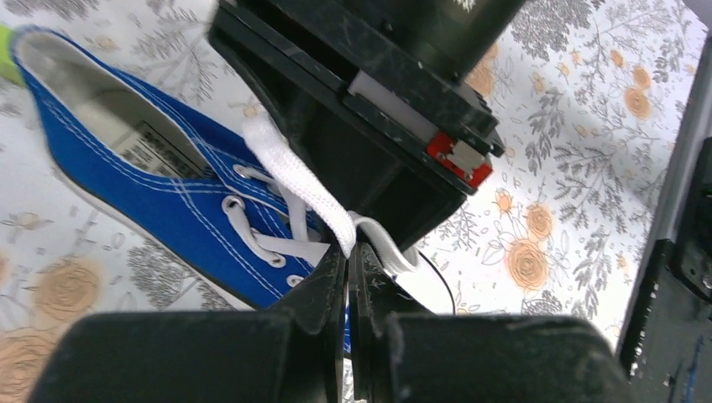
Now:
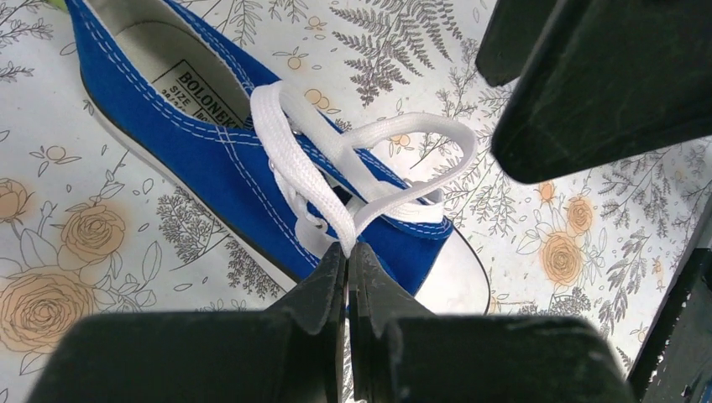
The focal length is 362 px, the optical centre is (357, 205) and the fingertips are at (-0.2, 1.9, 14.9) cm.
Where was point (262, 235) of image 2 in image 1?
[227, 274]
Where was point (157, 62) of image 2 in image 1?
[117, 127]
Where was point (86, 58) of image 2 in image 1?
[49, 130]
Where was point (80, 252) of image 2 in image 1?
[53, 311]
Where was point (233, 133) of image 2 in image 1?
[189, 184]
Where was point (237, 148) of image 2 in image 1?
[193, 196]
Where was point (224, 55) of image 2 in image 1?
[174, 116]
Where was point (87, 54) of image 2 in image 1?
[49, 126]
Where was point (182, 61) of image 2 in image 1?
[142, 123]
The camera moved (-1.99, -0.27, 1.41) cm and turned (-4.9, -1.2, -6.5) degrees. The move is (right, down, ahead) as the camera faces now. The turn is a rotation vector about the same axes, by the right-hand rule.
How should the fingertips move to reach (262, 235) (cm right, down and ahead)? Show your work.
Match in image 1: (227, 274)
Lens distortion: small
Without the rotation = (227, 274) rotated by (4.9, 1.2, 6.5) degrees = (232, 228)
Parallax in x = 232 - 262 = -30 px
Pixels from centre = 232 - 357 = -125 px
Depth = (focal length × move right - pixels from centre × move ahead) / parallax = (362 × (-1.99) - (-125) × 1.41) / (-30) = (-720.38 - (-176.25)) / (-30) = -544.13 / (-30) = 18.1 cm
Right of the camera = (x - centre x) × depth / focal length = (262 - 357) × 18.1 / 362 = -4.8 cm
Down from the camera = (y - centre y) × depth / focal length = (235 - 205) × 18.1 / 362 = 1.5 cm
From the fingertips = (right, down, depth) - fingertips = (-4.8, 1.5, 18.1) - (-0.2, 1.9, 14.9) = (-4.6, -0.4, 3.2) cm
If I closed now, would that point be between the fingertips? no
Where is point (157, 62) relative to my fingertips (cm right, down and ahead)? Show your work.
Match in image 1: (117, 127)
Lens distortion: small
Without the rotation = (117, 127) rotated by (4.9, 1.2, 6.5) degrees = (134, 68)
Parallax in x = 134 - 157 = -23 px
Pixels from centre = 134 - 357 = -223 px
Depth = (focal length × move right - pixels from centre × move ahead) / parallax = (362 × (-1.99) - (-223) × 1.41) / (-23) = (-720.38 - (-314.43)) / (-23) = -405.95 / (-23) = 17.6 cm
Right of the camera ≈ -9.8 cm
Down from the camera ≈ -7.1 cm
From the fingertips = (right, down, depth) - fingertips = (-9.8, -7.1, 17.6) - (-0.2, 1.9, 14.9) = (-9.6, -9.0, 2.7) cm
If I closed now, would that point be between the fingertips? no
